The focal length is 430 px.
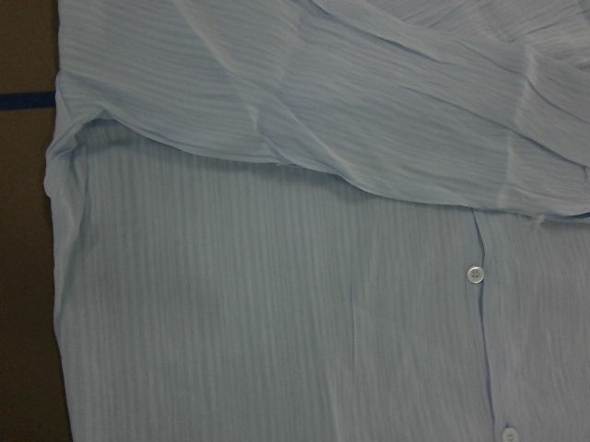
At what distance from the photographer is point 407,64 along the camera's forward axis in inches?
11.85

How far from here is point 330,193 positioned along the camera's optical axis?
278mm

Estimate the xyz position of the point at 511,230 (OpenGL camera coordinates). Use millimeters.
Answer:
(153, -5, -303)

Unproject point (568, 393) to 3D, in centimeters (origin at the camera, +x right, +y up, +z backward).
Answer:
(19.0, -11.9, -29.7)

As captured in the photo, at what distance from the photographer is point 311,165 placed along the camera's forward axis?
273mm

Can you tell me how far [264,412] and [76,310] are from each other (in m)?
0.12

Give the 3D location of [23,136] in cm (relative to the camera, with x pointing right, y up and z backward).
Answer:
(-15.5, 5.0, -24.4)

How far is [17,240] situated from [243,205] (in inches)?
4.99

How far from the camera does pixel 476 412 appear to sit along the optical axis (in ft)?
0.92

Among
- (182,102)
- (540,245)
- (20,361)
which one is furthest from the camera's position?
(540,245)

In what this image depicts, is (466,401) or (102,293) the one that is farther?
(466,401)

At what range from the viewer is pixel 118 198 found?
0.25 m

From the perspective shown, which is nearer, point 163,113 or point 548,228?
point 163,113

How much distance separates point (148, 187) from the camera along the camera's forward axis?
255 millimetres

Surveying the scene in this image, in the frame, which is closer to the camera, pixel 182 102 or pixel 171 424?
pixel 171 424

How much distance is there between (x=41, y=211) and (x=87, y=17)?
0.397ft

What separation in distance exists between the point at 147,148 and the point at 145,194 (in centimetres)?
2.8

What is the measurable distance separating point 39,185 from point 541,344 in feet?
1.11

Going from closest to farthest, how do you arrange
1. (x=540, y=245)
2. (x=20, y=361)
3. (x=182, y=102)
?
(x=20, y=361) → (x=182, y=102) → (x=540, y=245)

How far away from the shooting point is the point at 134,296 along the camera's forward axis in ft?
0.80

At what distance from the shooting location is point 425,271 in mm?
284

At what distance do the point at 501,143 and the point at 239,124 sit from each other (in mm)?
189

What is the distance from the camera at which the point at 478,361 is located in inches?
11.20
